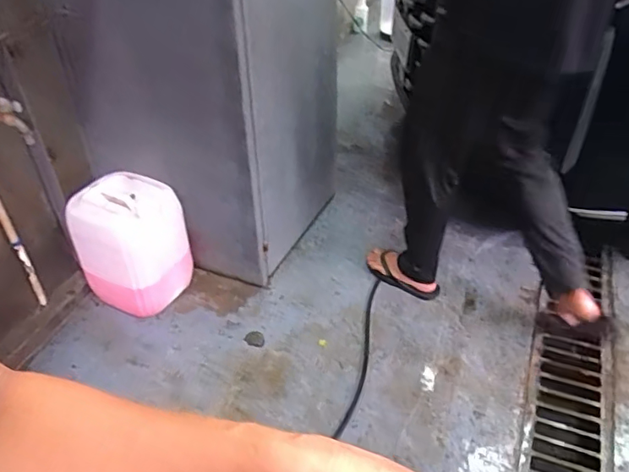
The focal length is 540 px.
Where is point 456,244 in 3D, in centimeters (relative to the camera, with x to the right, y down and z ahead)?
(51.1, 2.9, 194.3)

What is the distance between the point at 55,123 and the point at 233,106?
0.526 meters

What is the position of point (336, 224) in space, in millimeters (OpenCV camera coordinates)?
(83, -42, 1993)

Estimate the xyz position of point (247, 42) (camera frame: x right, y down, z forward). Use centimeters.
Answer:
(-15.0, -43.0, 119.9)

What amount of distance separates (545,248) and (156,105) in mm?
1091

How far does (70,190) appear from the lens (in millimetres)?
1534

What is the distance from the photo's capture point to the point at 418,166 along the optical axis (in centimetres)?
141.6

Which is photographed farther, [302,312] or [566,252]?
[302,312]

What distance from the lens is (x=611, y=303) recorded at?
5.466 feet

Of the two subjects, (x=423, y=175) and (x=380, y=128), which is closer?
(x=423, y=175)

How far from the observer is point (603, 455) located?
1299mm

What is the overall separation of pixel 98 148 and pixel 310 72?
0.626 meters

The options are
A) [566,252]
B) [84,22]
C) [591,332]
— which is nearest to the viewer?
[84,22]

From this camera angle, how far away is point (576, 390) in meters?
1.450

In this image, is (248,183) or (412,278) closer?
(248,183)

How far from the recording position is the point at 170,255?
5.109 feet

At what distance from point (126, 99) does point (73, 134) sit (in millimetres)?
212

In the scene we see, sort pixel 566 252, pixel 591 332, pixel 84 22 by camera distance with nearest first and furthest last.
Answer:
pixel 84 22, pixel 566 252, pixel 591 332

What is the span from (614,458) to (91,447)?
1435 mm

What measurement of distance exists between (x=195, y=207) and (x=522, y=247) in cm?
109.7

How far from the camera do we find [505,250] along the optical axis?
1857mm

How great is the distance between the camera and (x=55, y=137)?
4.823ft

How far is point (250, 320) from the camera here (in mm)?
1637
